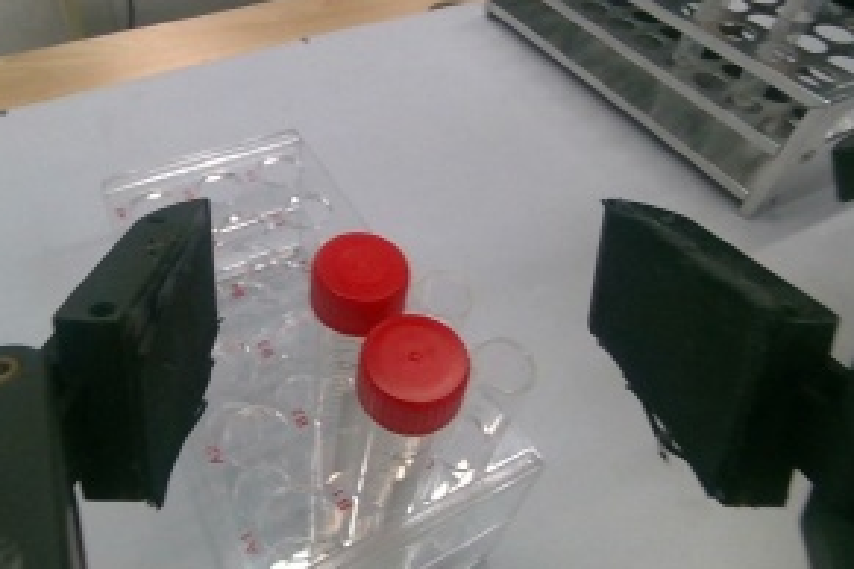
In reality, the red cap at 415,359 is 2.0 centimeters wide.
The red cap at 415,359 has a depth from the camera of 11.9 centimeters.
